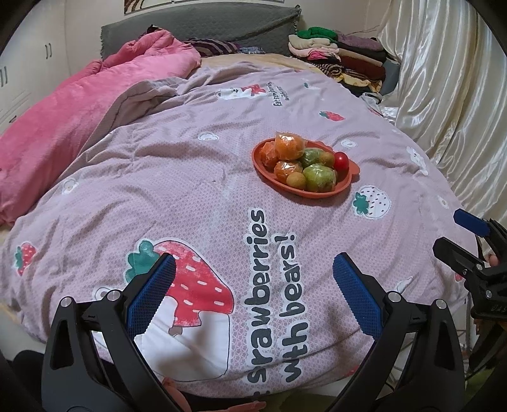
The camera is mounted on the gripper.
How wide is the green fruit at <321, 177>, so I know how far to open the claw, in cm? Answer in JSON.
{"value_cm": 4}
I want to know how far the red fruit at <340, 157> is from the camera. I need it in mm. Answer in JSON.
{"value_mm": 260}
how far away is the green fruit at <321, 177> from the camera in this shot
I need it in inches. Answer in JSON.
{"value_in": 9}
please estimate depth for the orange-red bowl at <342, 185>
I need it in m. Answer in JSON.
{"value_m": 0.26}
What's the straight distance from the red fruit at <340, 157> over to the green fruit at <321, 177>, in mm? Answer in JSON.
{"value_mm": 62}
